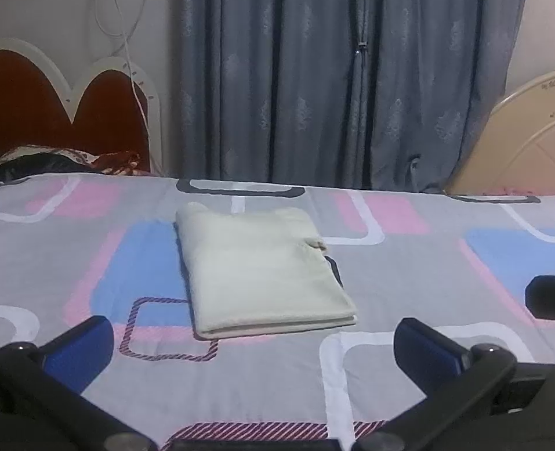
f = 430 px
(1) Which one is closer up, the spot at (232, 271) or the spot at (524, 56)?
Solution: The spot at (232, 271)
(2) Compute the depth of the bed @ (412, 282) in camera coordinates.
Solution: 22.9 inches
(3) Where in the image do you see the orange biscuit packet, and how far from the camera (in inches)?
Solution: This photo doesn't show any orange biscuit packet.
